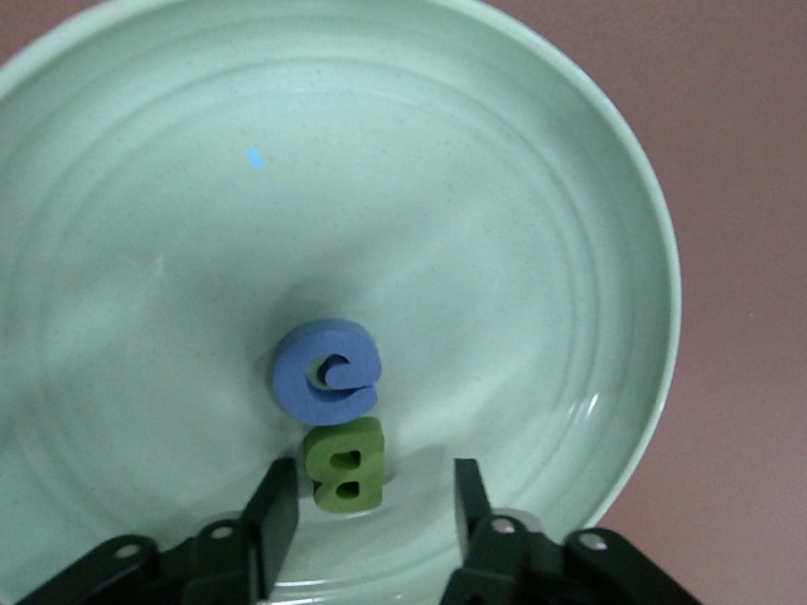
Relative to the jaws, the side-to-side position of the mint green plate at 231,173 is 3 centimetres to the left.
